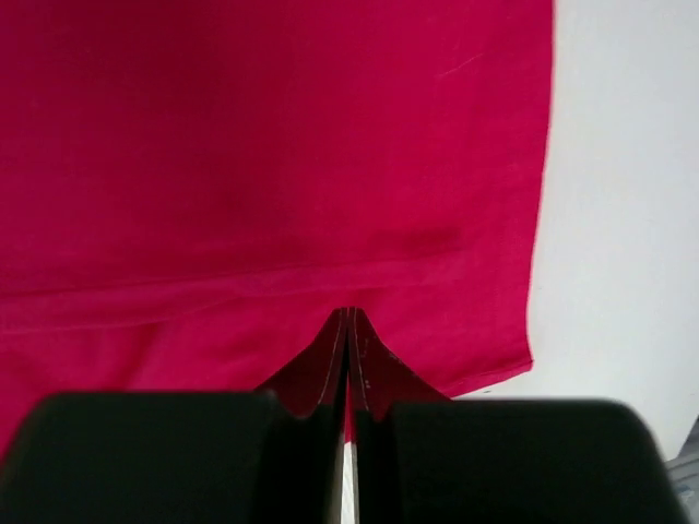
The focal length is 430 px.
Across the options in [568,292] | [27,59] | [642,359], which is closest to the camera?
[27,59]

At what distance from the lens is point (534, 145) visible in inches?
7.87

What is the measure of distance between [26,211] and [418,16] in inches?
6.23

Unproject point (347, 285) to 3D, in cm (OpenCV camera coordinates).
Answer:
(-0.1, 0.8, 20.4)

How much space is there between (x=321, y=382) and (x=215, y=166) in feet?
0.358

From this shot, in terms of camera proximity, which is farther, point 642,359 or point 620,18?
point 642,359

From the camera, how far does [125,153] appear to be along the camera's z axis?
0.151 m

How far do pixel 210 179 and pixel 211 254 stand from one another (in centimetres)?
3.2

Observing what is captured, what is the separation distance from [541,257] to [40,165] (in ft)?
0.773

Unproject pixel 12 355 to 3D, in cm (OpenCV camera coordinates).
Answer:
(-14.0, 3.6, 17.4)

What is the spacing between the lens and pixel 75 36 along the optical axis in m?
0.131

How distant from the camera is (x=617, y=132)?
0.695 ft

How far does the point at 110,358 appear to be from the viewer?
0.189 meters

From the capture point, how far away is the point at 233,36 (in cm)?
14.2

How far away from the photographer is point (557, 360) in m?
0.291

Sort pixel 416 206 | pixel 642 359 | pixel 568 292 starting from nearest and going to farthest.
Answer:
1. pixel 416 206
2. pixel 568 292
3. pixel 642 359

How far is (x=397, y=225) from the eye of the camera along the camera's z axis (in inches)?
7.74

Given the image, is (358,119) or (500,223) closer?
(358,119)

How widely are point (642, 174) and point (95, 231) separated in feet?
0.880

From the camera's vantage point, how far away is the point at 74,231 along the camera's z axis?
15.9 centimetres

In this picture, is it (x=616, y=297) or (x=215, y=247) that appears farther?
(x=616, y=297)

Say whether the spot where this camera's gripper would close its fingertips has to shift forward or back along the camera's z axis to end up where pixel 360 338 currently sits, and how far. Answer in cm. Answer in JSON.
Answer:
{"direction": "back", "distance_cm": 3.6}

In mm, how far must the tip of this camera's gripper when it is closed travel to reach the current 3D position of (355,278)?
56

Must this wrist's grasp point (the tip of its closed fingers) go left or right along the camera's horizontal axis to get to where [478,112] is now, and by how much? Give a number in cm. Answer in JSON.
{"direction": "right", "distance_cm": 5.6}

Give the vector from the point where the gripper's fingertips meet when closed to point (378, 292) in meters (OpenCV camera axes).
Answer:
(0.015, -0.006, 0.062)

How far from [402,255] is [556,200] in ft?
0.295

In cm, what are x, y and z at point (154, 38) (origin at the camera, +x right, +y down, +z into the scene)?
(-6.3, -7.4, 13.6)
